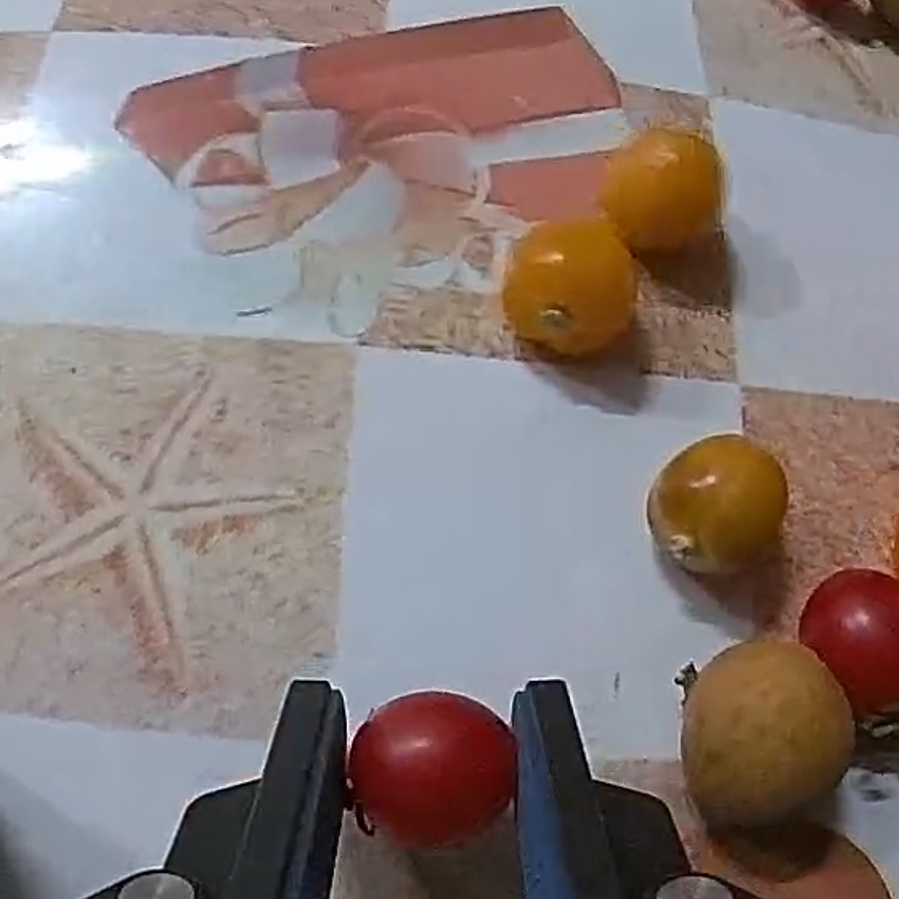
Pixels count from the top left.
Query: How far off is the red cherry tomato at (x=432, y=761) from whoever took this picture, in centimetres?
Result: 11.4
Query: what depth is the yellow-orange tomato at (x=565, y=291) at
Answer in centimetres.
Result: 15.1
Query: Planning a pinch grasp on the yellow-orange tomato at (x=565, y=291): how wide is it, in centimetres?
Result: 2.2
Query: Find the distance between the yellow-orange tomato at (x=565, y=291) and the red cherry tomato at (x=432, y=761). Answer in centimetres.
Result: 7.5
